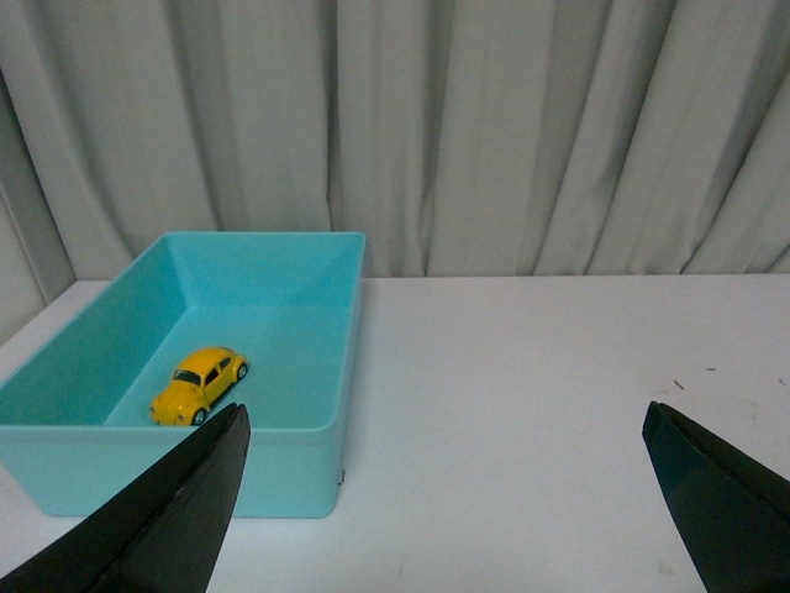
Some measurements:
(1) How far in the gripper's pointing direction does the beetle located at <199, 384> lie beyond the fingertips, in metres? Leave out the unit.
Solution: 0.253
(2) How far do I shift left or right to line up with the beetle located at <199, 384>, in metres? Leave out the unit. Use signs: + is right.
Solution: -0.176
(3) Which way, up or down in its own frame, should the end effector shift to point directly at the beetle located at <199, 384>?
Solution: down
